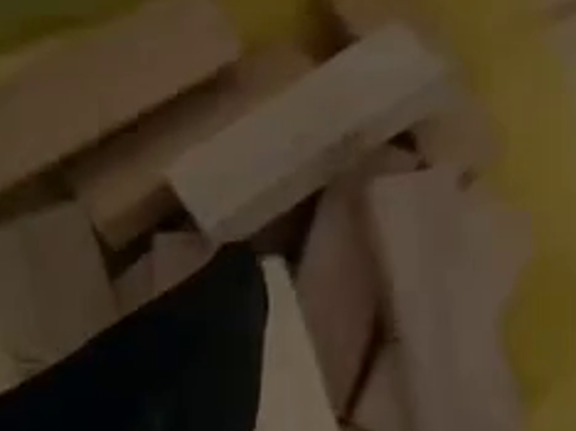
The real width of the tan wooden block at (x=257, y=168) is roughly 26 mm.
The maximum extent of the tan wooden block at (x=257, y=168) is roughly 81 mm.
The tan wooden block at (x=257, y=168) appears at a camera distance of 213 mm.
